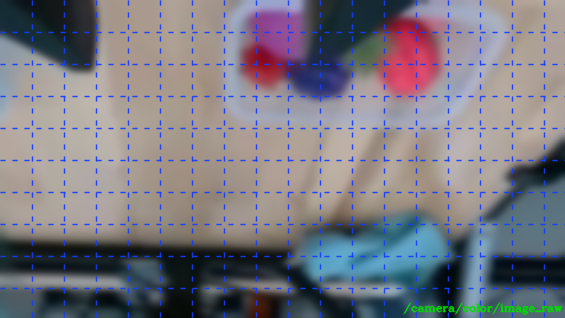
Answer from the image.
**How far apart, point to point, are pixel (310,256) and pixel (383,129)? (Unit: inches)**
9.2

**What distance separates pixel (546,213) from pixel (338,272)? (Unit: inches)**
94.0

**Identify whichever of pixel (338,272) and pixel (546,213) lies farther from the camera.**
pixel (546,213)

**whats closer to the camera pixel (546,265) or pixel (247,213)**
pixel (247,213)

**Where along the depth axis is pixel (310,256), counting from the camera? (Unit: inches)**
27.9

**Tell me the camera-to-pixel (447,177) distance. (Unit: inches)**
24.6

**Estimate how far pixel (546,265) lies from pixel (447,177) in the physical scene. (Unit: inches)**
12.9

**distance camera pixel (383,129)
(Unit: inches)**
21.2

